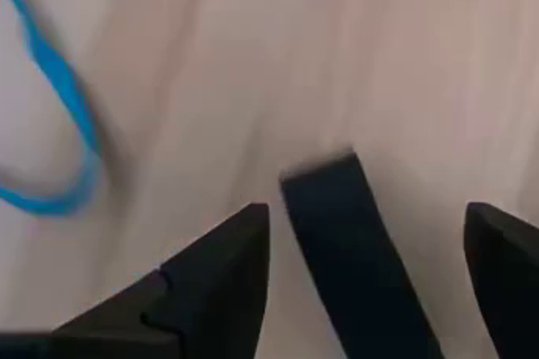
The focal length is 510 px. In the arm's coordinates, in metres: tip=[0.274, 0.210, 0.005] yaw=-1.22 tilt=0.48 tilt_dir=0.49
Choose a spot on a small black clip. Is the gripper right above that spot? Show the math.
Small black clip: at (359, 276)
Going straight down, the gripper lands at: (374, 226)
Error right in the image ≈ -0.003 m
Error up in the image ≈ -0.011 m
Image right, in the arm's axes = (cos(yaw), sin(yaw)) = (cos(-1.22), sin(-1.22)) = (0.344, -0.939)
Image up, in the arm's axes = (-sin(yaw), cos(yaw)) = (0.939, 0.344)
Move = error right * image right + error up * image up = -0.003 * (0.344, -0.939) + (-0.011) * (0.939, 0.344) = (-0.011, -0.001) m
Goal = tip + move = (0.274, 0.210) + (-0.011, -0.001) = (0.263, 0.209) m
Length of the move = sqrt((-0.011)^2 + (-0.001)^2) = 0.011 m
Lined up (within 0.02 m)? 0.011 < 0.02, so yes
